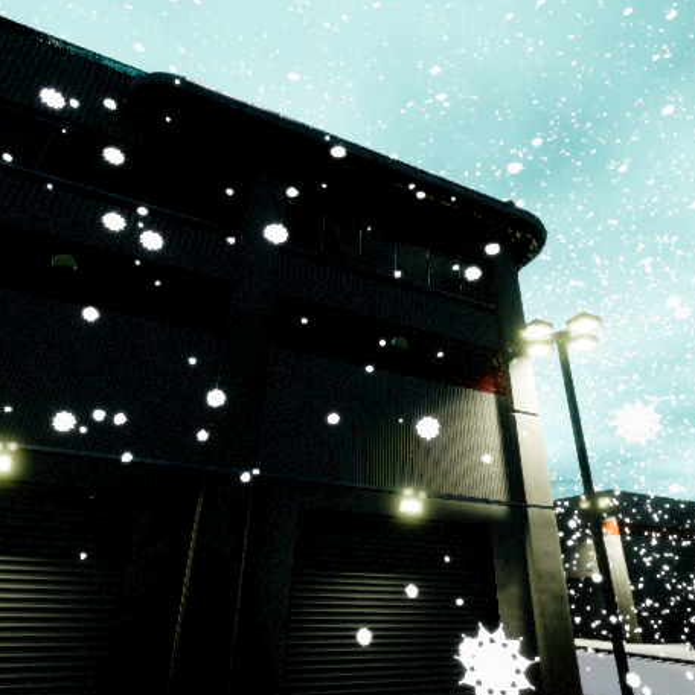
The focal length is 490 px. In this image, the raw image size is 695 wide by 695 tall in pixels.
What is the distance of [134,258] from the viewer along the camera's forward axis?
11.0 meters

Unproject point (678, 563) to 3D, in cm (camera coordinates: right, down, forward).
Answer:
(2753, 1784, 4040)

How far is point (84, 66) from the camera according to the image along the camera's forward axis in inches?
491

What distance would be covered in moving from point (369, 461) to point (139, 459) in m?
4.93

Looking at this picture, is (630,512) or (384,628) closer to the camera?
(384,628)

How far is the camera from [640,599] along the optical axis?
37.0m

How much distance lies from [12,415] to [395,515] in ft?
25.8

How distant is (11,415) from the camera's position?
881 cm

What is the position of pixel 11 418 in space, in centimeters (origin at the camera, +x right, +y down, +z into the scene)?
(-598, 126, 879)

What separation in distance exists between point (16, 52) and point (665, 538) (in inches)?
2003

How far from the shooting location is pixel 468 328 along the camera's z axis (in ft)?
47.2

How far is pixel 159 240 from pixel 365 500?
8.31m

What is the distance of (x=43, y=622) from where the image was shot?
8.14 metres

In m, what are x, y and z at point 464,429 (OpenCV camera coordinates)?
(3.09, 2.14, 12.83)

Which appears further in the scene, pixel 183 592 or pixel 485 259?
pixel 485 259

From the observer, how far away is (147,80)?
11.8 metres

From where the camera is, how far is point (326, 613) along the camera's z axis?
998 cm

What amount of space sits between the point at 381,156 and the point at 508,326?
6295 millimetres

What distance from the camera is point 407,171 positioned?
1403cm

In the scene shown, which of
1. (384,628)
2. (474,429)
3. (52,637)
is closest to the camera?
(52,637)

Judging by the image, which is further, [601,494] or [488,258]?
[601,494]

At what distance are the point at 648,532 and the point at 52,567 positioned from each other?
45.3m

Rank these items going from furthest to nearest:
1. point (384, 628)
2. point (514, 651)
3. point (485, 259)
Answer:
point (485, 259) > point (384, 628) > point (514, 651)
